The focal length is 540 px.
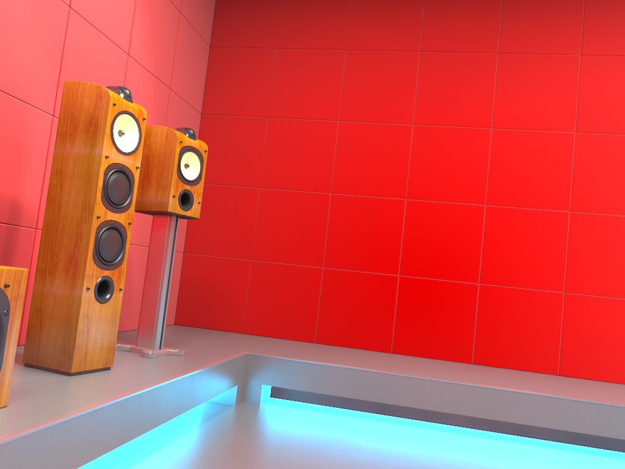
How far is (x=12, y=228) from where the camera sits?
2.20 m

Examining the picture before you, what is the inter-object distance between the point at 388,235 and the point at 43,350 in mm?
2221

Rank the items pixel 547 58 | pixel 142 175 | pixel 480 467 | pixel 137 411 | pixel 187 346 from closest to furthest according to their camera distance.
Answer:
pixel 137 411 < pixel 480 467 < pixel 142 175 < pixel 187 346 < pixel 547 58

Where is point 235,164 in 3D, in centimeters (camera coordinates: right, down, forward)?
(-54, -49, 379)

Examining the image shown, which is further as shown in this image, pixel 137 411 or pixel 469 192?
pixel 469 192

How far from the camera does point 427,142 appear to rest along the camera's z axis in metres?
3.55

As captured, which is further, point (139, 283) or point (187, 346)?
point (139, 283)

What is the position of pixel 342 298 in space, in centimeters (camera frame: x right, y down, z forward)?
(20, 42, 355)

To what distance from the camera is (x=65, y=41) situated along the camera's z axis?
7.90 ft

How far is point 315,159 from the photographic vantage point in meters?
3.68

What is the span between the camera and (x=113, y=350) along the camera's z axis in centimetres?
201

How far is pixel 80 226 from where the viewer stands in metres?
1.89

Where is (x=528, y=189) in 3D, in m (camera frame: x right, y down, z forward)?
(1.36, -0.28, 3.40)

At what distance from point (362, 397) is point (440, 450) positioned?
491 millimetres

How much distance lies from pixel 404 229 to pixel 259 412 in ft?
5.01

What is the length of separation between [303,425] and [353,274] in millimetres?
1286

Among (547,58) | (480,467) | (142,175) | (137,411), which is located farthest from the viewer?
(547,58)

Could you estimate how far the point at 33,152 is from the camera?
228cm

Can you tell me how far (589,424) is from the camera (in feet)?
8.11

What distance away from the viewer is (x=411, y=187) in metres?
3.54

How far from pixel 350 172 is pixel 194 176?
4.47ft

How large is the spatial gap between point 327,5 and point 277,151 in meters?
1.09

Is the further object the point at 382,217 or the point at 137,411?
the point at 382,217
